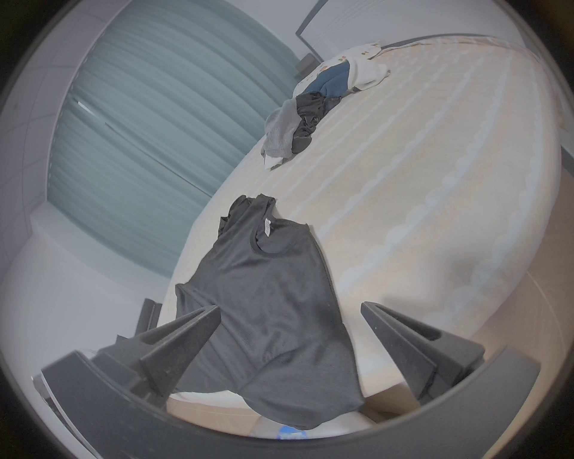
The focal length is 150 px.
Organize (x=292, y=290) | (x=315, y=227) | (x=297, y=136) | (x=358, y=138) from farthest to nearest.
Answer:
(x=297, y=136) → (x=358, y=138) → (x=315, y=227) → (x=292, y=290)

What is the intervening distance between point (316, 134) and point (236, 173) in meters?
0.750

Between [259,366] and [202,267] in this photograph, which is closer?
[259,366]

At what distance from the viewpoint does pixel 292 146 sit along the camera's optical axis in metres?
0.381

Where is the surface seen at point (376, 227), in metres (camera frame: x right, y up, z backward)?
(0.092, 0.003, -0.146)

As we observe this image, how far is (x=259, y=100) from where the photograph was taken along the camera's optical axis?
47.06 inches

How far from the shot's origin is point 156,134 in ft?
3.534

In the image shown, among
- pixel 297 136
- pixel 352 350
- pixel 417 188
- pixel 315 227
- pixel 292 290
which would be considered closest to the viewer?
pixel 352 350

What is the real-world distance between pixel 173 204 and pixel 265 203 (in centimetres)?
173.0

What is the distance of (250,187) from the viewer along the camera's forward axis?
53.0 centimetres

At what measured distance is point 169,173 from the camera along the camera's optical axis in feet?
4.361

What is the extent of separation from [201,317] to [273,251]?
17.8cm

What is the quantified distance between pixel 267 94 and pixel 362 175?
1587mm

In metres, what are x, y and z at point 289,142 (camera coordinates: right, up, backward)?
(0.009, 0.224, -0.370)

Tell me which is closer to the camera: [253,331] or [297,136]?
[253,331]

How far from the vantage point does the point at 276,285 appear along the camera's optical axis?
0.201 metres

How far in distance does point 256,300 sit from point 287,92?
68.93 inches

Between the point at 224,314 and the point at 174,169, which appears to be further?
the point at 174,169

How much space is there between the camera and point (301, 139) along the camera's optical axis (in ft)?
1.214

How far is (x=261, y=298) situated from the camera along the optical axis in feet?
0.681

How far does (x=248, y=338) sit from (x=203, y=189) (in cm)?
170.3

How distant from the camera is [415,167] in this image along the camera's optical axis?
0.138 m

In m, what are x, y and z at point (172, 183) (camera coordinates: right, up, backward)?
(-1.215, 0.491, -1.396)
